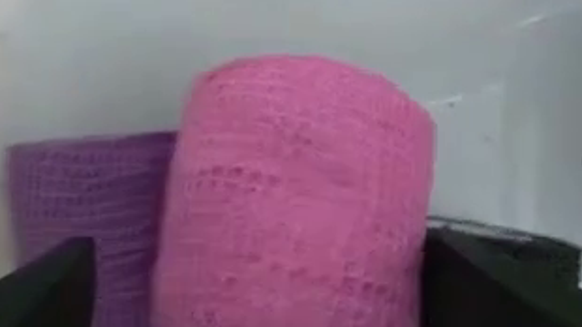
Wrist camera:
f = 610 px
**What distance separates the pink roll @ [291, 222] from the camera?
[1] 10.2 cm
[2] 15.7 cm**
[1]

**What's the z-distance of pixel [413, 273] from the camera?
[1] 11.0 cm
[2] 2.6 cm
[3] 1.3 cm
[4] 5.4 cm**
[1]

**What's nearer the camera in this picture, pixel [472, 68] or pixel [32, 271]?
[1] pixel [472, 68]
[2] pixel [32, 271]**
[2]

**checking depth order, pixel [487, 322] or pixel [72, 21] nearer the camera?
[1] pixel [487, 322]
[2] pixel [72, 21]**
[1]

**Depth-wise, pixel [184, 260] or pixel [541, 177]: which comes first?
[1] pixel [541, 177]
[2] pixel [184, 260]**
[2]

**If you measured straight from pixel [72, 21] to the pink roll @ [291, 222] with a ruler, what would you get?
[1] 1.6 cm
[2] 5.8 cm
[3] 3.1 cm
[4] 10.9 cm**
[4]

